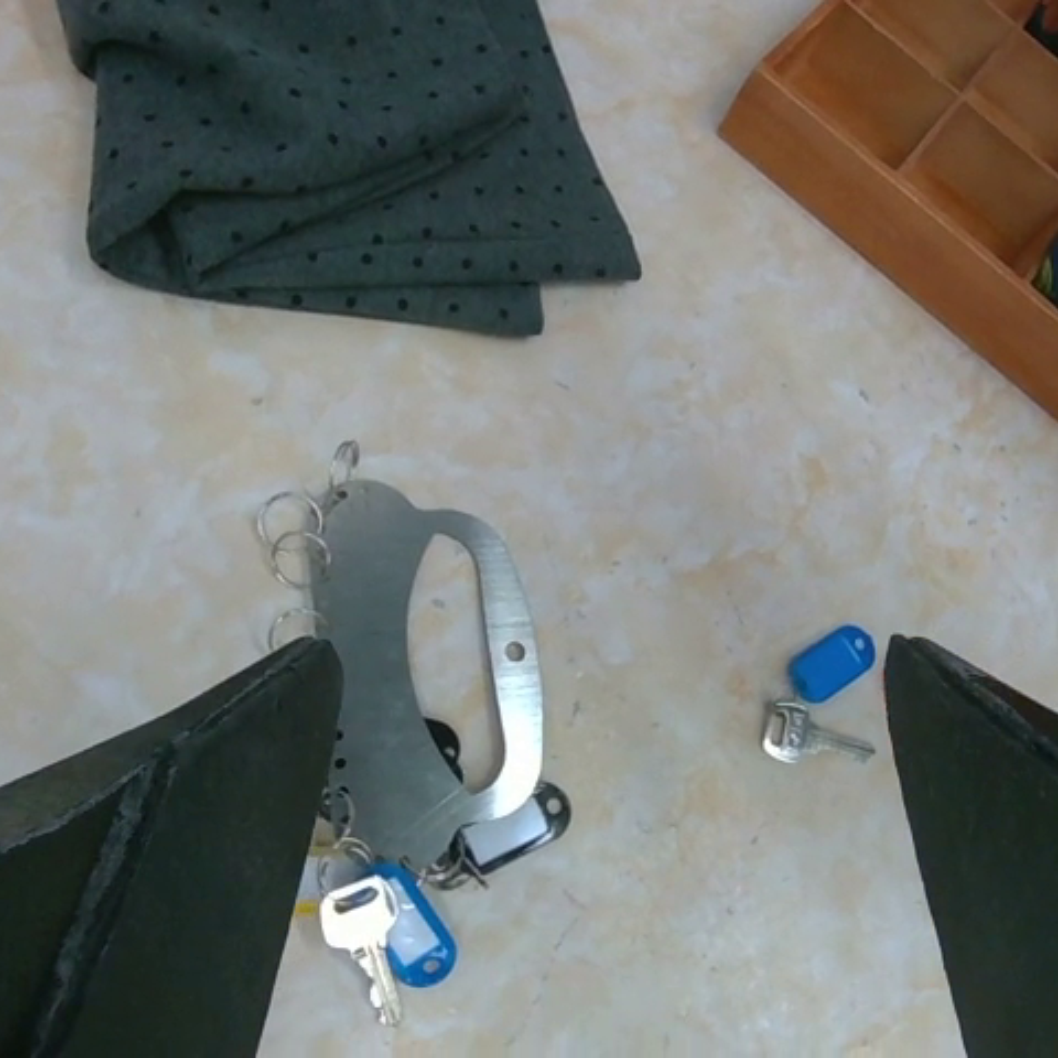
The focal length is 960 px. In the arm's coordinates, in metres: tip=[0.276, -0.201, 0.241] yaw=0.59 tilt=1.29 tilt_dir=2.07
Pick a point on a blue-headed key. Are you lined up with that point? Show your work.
Blue-headed key: at (384, 931)
Spot straight below the gripper: (432, 812)
Offset right in the image ≈ -0.013 m
Offset up in the image ≈ -0.039 m
Image right, in the arm's axes = (cos(yaw), sin(yaw)) = (cos(0.59), sin(0.59)) = (0.831, 0.556)
Image up, in the arm's axes = (-sin(yaw), cos(yaw)) = (-0.556, 0.831)
Move = offset right × image right + offset up × image up = -0.013 × (0.831, 0.556) + (-0.039) × (-0.556, 0.831) = (0.011, -0.040) m
New position = tip + move = (0.276, -0.201) + (0.011, -0.040) = (0.287, -0.241) m
Distance to move = √(0.011² + (-0.040)²) = 0.041 m
Lined up (within 0.02 m)? 0.041 ≥ 0.02, so no
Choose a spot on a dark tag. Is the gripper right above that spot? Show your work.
Dark tag: at (512, 834)
Spot straight below the gripper: (432, 812)
Offset right in the image ≈ 0.031 m
Offset up in the image ≈ -0.006 m
Image right, in the arm's axes = (cos(yaw), sin(yaw)) = (cos(0.59), sin(0.59)) = (0.831, 0.556)
Image up, in the arm's axes = (-sin(yaw), cos(yaw)) = (-0.556, 0.831)
Move = offset right × image right + offset up × image up = 0.031 × (0.831, 0.556) + (-0.006) × (-0.556, 0.831) = (0.029, 0.012) m
New position = tip + move = (0.276, -0.201) + (0.029, 0.012) = (0.305, -0.189) m
Distance to move = √(0.029² + 0.012²) = 0.031 m
Lined up (within 0.02 m)? 0.031 ≥ 0.02, so no
